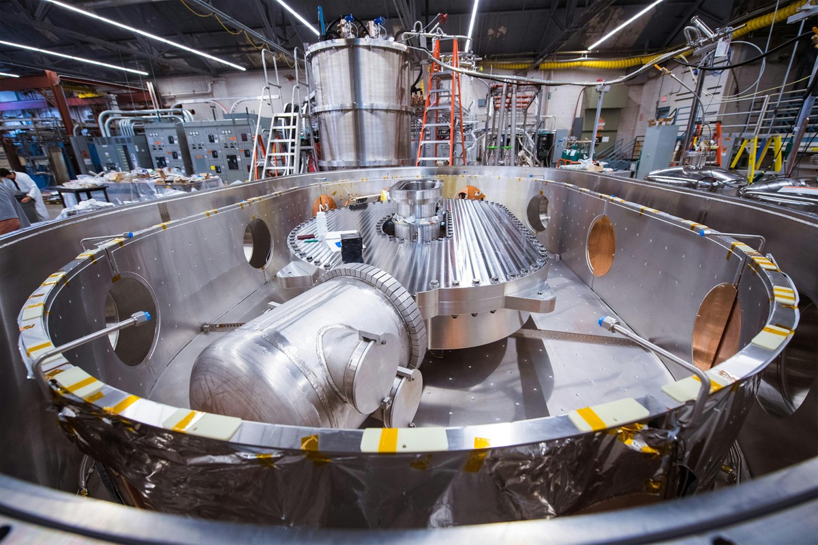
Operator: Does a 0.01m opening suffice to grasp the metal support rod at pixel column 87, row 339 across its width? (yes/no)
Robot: No
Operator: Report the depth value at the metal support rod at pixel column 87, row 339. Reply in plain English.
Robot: 1.72m, roughly.
